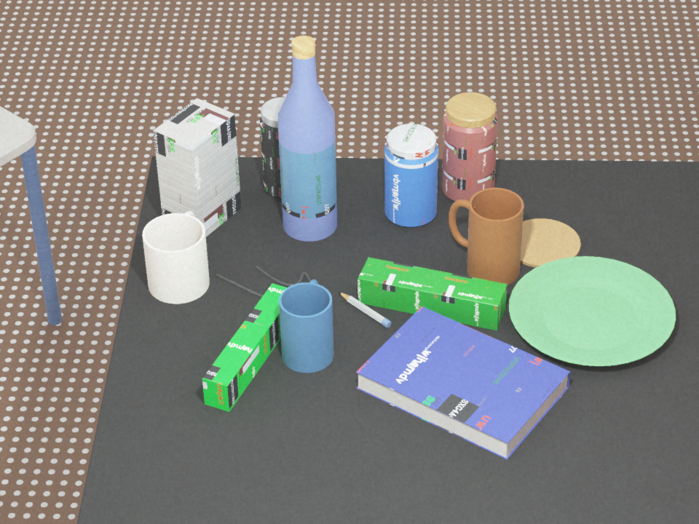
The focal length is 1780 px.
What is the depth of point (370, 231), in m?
2.478
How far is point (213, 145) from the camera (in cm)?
240.3
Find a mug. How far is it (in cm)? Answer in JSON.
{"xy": [176, 257], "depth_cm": 231.7}
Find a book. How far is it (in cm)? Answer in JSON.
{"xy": [464, 381], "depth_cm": 220.4}
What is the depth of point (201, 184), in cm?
241.3
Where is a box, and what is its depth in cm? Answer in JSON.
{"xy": [199, 164], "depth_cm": 239.0}
